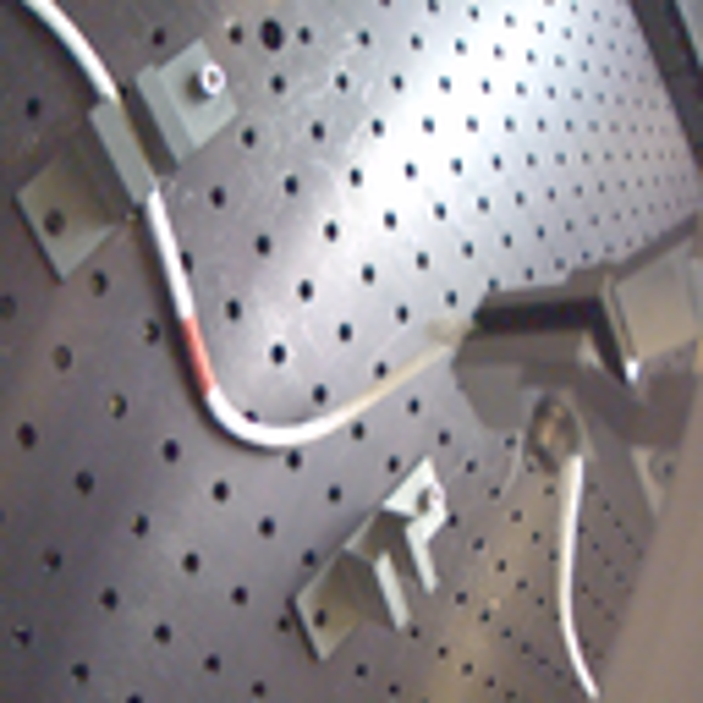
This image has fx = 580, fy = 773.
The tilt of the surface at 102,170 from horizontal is 78°.
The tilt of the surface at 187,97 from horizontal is 0°.
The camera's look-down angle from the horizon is 54°.
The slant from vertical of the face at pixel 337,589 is 88°.
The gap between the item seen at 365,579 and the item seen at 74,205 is 13.4 centimeters.
